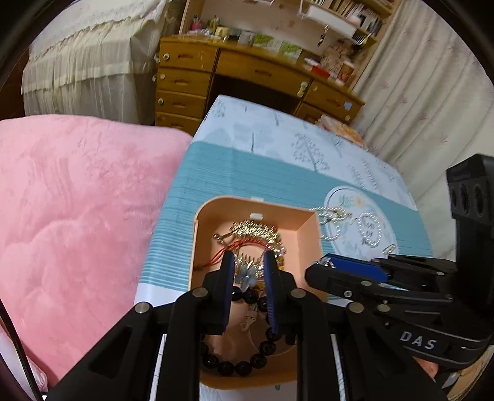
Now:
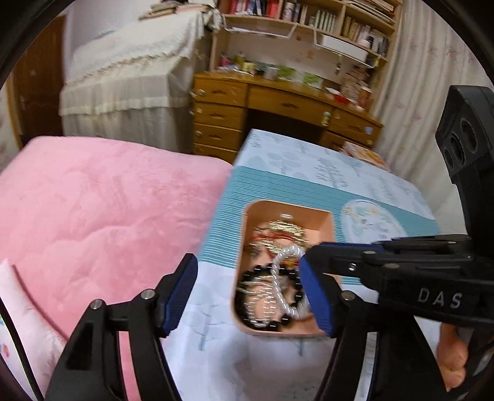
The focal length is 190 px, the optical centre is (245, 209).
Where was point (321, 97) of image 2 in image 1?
[298, 67]
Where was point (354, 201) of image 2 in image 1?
[337, 188]
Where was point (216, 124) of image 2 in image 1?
[180, 91]
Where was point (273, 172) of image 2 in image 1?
[240, 149]
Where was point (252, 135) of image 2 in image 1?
[217, 103]
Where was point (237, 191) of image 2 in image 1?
[193, 176]
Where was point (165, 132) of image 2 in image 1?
[125, 101]
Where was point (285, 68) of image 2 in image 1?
[262, 35]
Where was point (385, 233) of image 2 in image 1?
[370, 229]
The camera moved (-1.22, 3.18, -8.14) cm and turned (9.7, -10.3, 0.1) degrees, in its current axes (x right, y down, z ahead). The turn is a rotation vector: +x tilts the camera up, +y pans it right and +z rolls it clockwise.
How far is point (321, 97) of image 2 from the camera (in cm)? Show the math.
Match in image 1: (298, 67)
Lens distortion: too large to triangulate
Depth ≈ 89.9 cm
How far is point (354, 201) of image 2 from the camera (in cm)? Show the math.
Match in image 1: (337, 188)
Lens distortion: too large to triangulate
Depth ≈ 37.8 cm
